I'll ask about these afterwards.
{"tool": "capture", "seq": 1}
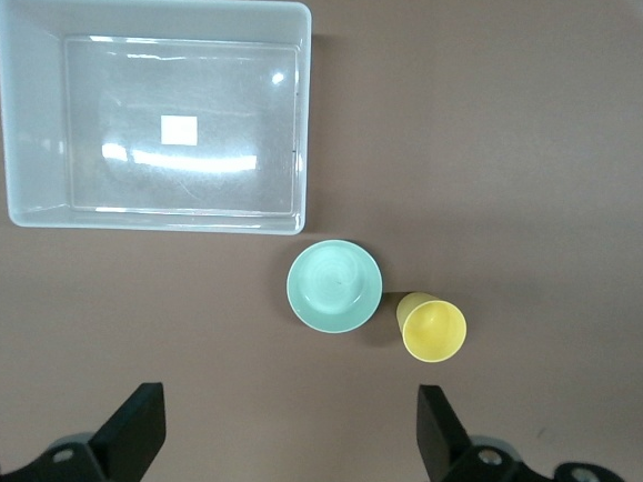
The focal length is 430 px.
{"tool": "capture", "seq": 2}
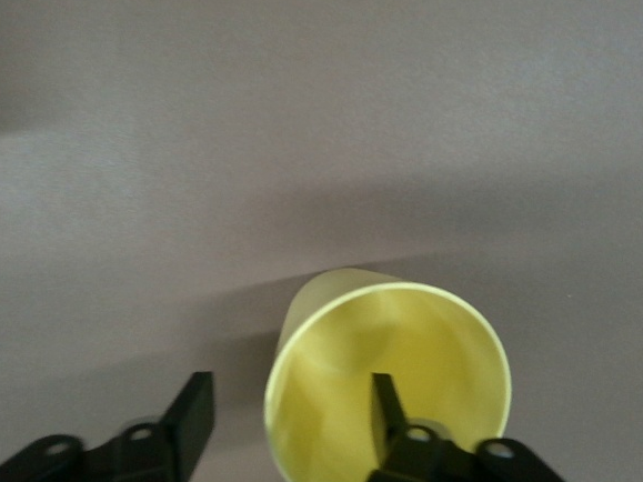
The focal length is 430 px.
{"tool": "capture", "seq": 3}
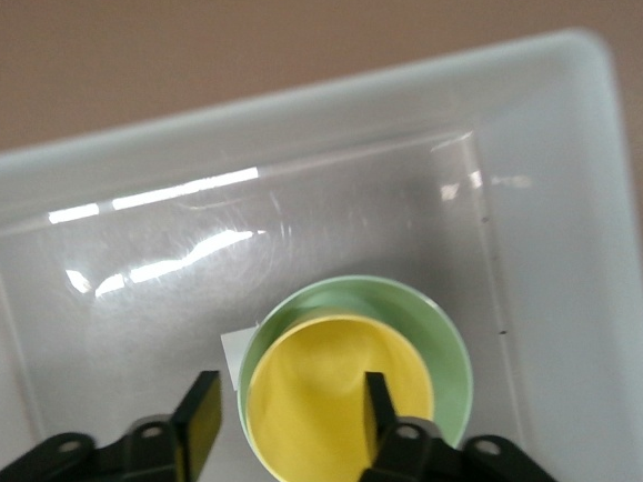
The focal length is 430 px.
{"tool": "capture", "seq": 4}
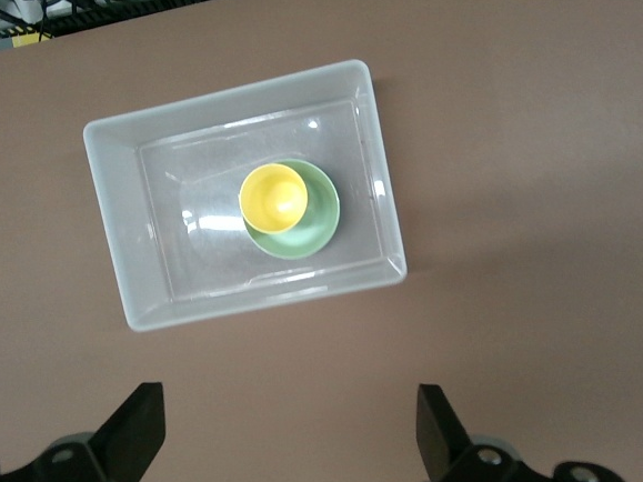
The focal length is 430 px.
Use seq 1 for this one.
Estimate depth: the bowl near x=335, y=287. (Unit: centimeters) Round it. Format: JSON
{"answer_cm": 58}
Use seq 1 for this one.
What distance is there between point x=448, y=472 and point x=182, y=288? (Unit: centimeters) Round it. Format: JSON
{"answer_cm": 51}
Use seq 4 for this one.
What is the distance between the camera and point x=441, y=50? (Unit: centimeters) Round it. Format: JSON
{"answer_cm": 54}
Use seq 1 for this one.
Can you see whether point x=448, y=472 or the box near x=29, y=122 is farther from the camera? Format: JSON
{"answer": "box near x=29, y=122"}
